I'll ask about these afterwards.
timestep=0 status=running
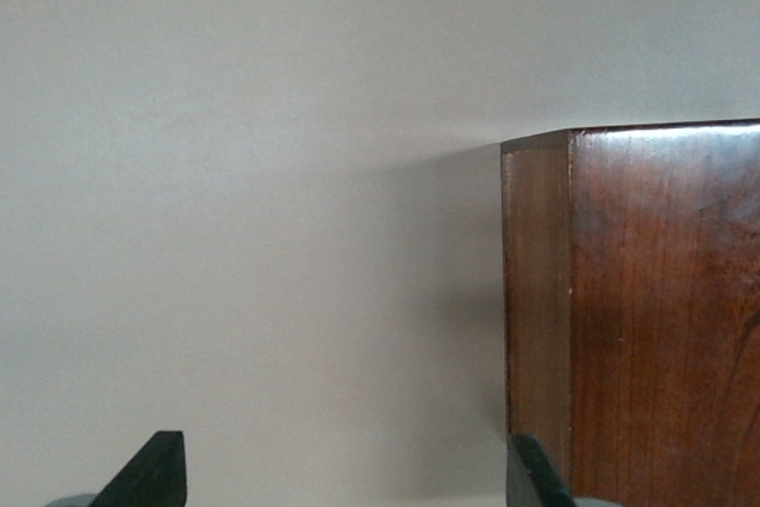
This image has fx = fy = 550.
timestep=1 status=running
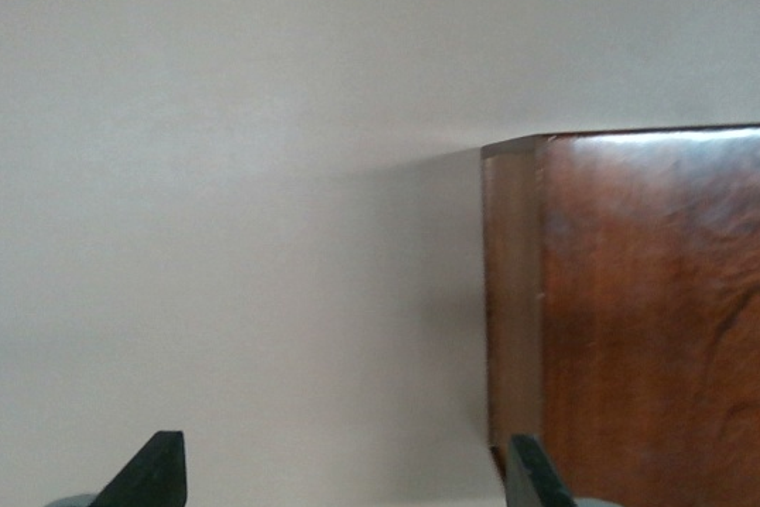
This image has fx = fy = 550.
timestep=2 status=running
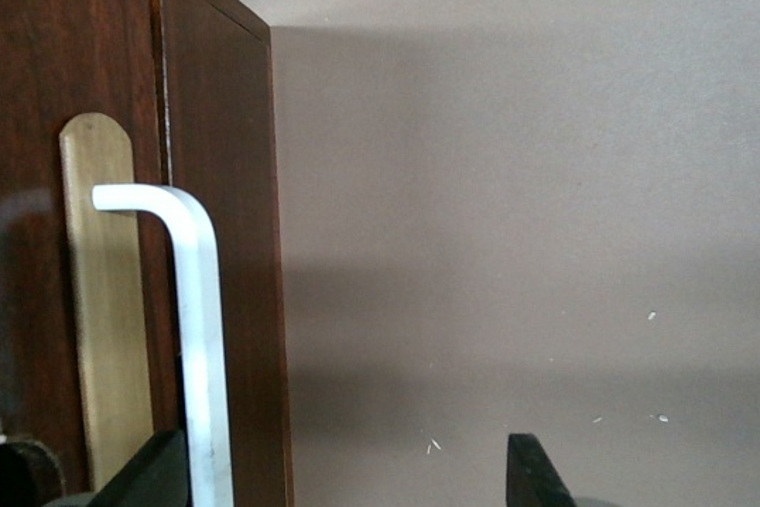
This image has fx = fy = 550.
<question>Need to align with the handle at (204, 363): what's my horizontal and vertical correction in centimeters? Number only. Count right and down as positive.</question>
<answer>[-4.0, -3.2]</answer>
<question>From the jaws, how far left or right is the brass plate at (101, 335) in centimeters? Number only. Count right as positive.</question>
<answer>-7.0</answer>
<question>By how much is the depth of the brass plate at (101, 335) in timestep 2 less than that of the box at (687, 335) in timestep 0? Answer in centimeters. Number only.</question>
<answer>23.8</answer>
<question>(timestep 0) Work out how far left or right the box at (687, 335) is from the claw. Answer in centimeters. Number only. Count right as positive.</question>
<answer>+23.2</answer>
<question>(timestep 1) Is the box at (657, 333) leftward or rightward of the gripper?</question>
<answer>right</answer>
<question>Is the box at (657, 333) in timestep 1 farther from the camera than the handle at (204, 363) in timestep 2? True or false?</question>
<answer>True.</answer>
